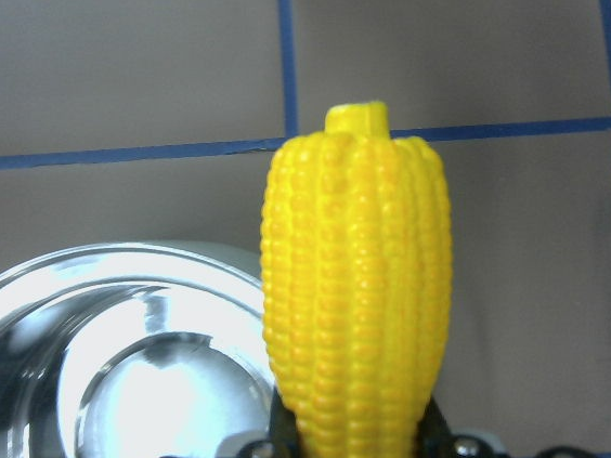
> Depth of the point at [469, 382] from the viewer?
Measured from the camera, the point at [469, 382] is 34.7 cm away.
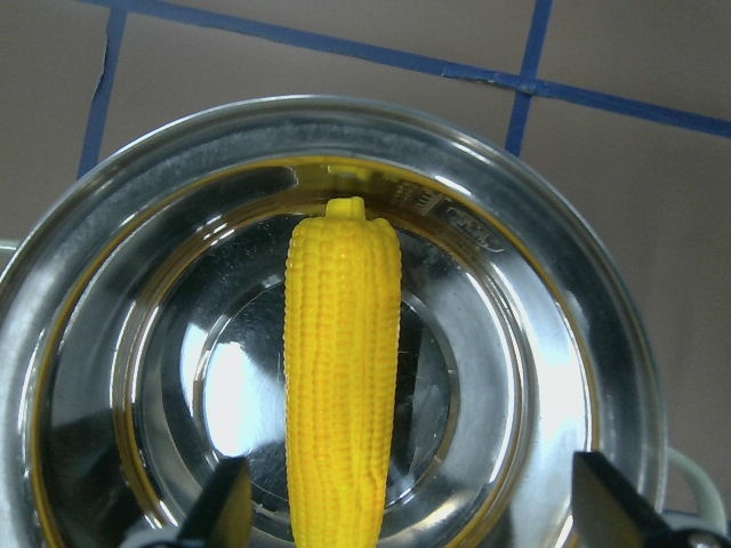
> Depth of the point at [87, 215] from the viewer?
Measured from the camera, the point at [87, 215] is 18.8 cm away.
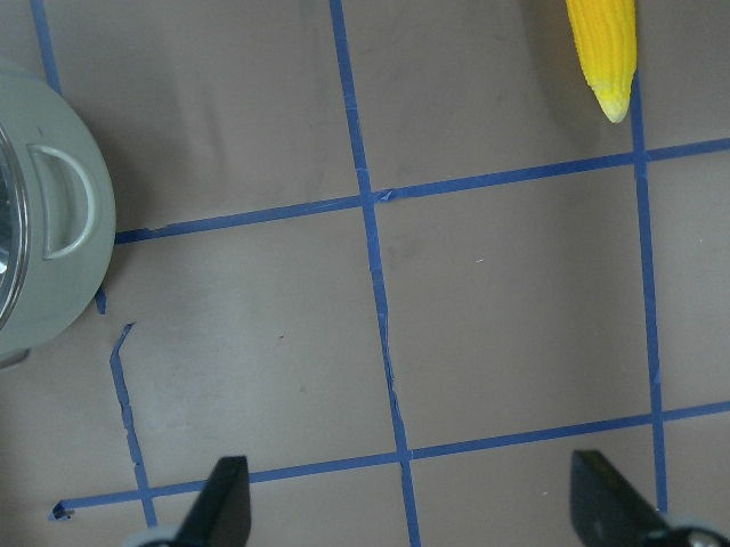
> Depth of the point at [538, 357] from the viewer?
Measured from the camera, the point at [538, 357] is 47.8 cm away.
